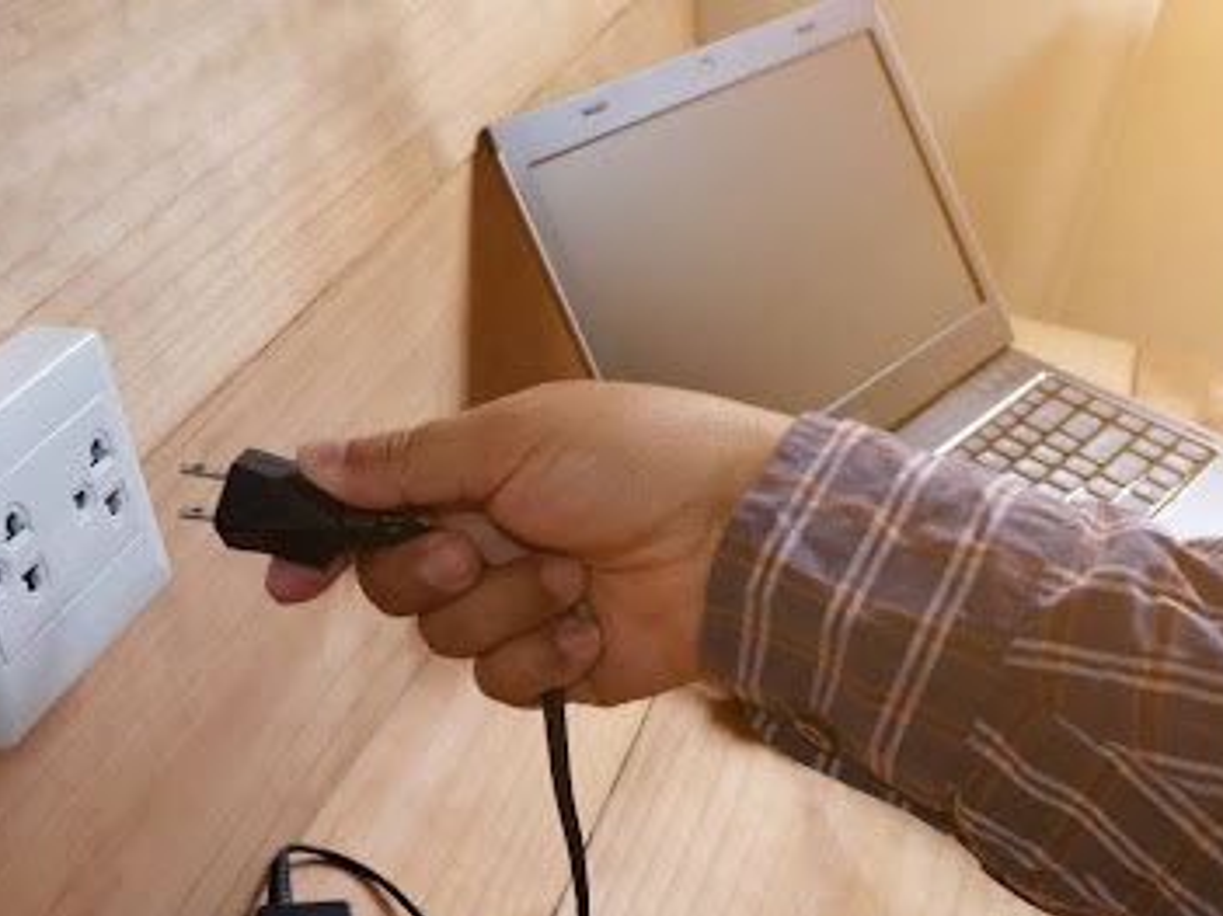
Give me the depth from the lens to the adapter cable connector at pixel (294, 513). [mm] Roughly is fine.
505

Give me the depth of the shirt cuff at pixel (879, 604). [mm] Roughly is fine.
523

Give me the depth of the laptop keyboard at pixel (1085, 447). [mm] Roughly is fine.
817

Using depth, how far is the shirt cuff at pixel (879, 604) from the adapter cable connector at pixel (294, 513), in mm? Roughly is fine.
183

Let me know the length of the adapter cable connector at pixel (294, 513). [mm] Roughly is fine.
75

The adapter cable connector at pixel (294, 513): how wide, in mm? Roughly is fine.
27

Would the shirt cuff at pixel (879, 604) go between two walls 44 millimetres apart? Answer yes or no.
no

